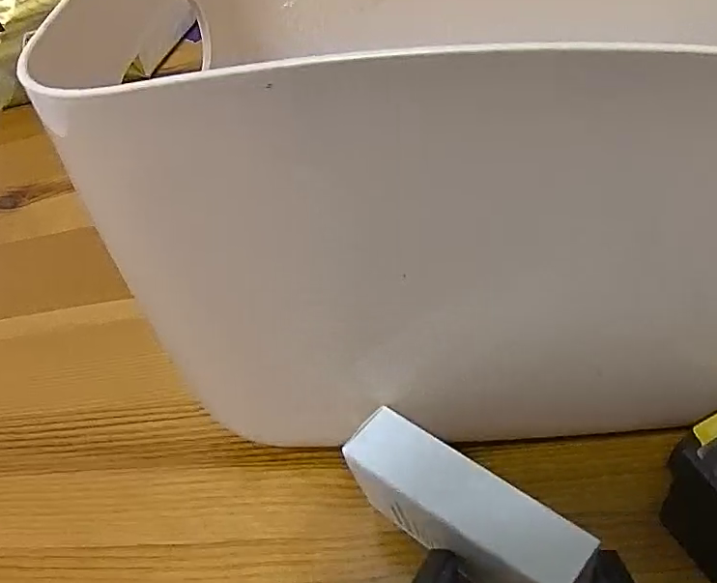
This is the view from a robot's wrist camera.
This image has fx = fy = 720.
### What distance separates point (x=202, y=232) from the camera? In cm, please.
13.1 cm

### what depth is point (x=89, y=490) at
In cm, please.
20.3 cm

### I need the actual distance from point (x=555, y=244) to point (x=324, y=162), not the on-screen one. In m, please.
0.044 m

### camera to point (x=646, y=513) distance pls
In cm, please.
16.7 cm

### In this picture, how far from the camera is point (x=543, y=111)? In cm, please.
10.4 cm

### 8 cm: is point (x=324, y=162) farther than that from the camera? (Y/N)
Y

